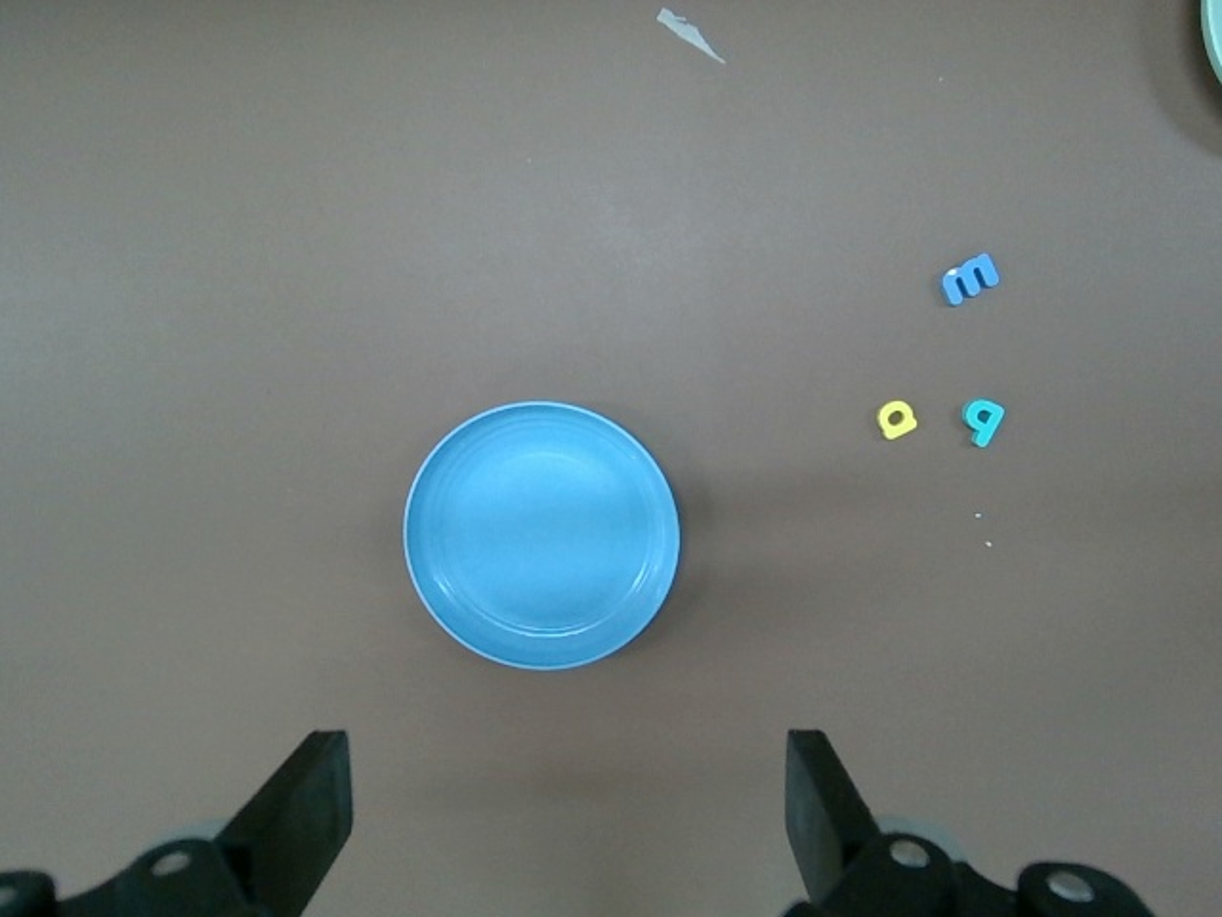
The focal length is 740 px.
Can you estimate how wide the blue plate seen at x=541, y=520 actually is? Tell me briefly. To fit around the blue plate seen at x=541, y=520, the fingers should spread 20cm.
